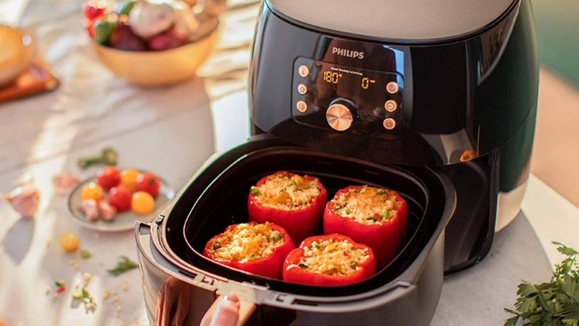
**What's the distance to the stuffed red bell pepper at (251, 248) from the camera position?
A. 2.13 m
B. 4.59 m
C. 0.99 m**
C.

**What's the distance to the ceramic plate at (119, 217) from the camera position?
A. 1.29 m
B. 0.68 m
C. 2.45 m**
A.

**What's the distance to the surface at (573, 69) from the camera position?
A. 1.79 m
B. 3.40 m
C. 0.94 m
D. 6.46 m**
A.

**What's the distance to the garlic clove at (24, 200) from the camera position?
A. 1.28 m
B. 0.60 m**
A.

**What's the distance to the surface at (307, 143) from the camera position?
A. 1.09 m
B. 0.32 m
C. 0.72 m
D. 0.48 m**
A.

